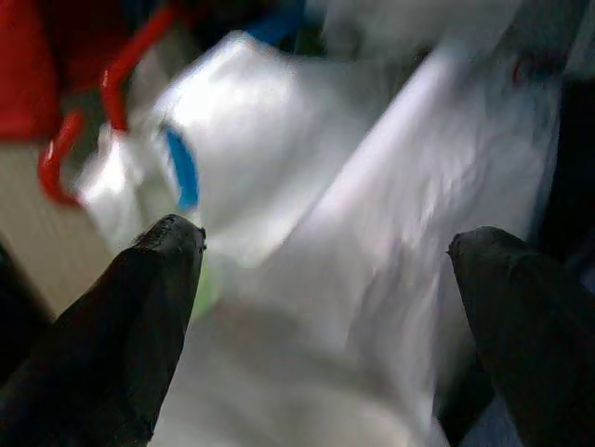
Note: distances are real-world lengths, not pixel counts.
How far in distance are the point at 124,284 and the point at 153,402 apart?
2.5 centimetres

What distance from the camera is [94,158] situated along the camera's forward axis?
15.2 cm

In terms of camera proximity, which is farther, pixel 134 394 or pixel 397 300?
pixel 397 300

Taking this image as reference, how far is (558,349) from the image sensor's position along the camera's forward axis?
62 mm

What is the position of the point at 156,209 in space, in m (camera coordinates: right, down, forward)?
(-0.063, -0.006, 0.174)

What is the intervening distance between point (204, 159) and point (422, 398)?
149 mm

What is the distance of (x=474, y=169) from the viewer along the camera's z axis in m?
0.178

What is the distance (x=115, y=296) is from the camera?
62 mm

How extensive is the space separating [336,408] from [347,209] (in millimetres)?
87

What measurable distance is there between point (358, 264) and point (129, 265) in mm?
80

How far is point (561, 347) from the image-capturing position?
0.062 m

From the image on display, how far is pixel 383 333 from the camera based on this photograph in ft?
0.495

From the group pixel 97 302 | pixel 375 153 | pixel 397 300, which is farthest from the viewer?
pixel 397 300

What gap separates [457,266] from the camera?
100 mm

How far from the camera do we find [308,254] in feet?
0.397

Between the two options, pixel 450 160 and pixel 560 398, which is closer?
pixel 560 398

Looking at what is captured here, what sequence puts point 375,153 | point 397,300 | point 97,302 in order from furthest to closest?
point 397,300 → point 375,153 → point 97,302

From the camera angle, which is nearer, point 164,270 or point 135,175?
point 164,270

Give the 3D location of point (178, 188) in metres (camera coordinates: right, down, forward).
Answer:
(-0.047, -0.014, 0.154)

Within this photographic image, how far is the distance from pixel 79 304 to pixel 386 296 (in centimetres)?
11.1

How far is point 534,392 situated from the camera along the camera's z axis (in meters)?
0.069

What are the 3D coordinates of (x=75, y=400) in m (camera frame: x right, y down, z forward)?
(-0.031, 0.025, 0.054)

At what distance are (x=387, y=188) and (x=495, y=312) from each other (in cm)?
6.0
